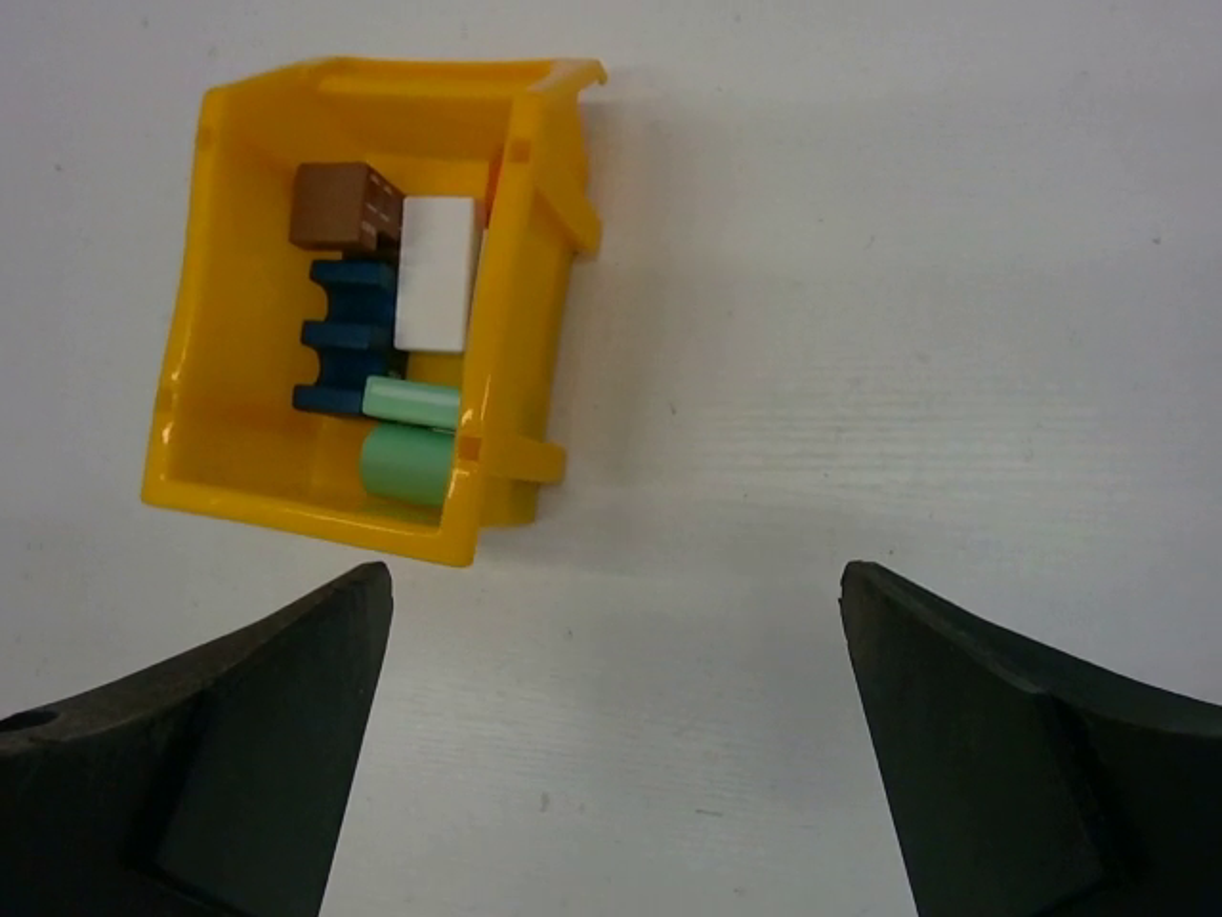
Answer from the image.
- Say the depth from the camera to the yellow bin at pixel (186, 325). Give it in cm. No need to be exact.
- around 25 cm
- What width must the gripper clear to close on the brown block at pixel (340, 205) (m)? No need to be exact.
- around 0.04 m
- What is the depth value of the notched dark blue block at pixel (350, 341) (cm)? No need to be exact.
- around 28 cm
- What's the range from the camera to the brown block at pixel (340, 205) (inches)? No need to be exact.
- around 11 in
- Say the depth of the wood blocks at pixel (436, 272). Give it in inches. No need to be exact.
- around 11 in
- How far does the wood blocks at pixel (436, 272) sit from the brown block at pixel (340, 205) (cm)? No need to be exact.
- around 4 cm
